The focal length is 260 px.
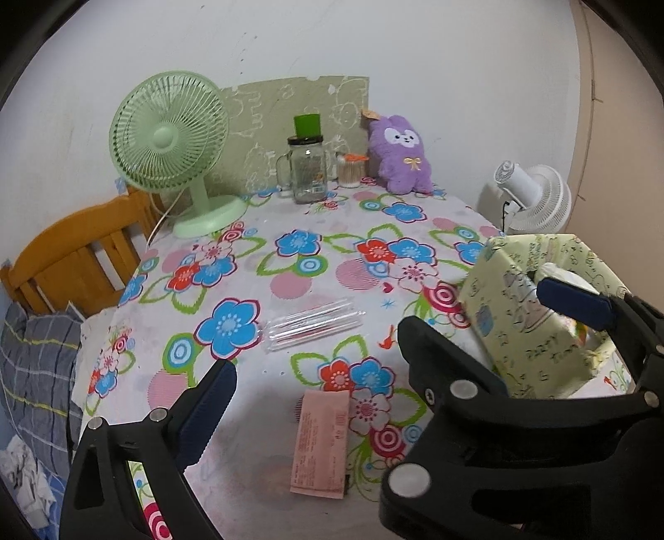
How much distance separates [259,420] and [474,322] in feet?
0.766

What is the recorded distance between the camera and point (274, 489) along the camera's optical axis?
14.8cm

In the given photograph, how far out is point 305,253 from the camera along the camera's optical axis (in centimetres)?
37.2

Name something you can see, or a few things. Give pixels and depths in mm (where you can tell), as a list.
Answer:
- purple plush rabbit (401, 155): 504 mm
- clear plastic sleeve (316, 324)
- wooden chair (79, 254)
- white fan (535, 200): 581 mm
- green lid (308, 126): 414 mm
- green desk fan (174, 141): 284 mm

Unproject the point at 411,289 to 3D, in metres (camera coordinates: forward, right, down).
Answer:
(0.307, 0.095, -0.001)

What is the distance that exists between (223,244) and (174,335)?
0.200m

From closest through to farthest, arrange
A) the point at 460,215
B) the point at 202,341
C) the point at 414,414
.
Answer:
the point at 414,414
the point at 202,341
the point at 460,215

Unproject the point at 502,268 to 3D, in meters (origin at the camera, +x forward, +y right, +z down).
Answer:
(0.190, 0.148, -0.019)

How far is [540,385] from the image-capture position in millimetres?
146

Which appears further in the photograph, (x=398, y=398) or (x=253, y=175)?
(x=253, y=175)

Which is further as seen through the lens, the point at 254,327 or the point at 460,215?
the point at 460,215

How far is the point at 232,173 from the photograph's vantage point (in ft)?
1.795

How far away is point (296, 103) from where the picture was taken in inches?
18.75

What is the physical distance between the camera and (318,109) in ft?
1.639

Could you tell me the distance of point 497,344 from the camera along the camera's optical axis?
20.5 cm

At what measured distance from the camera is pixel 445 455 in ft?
0.138

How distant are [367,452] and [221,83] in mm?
693

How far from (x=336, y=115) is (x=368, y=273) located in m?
0.448
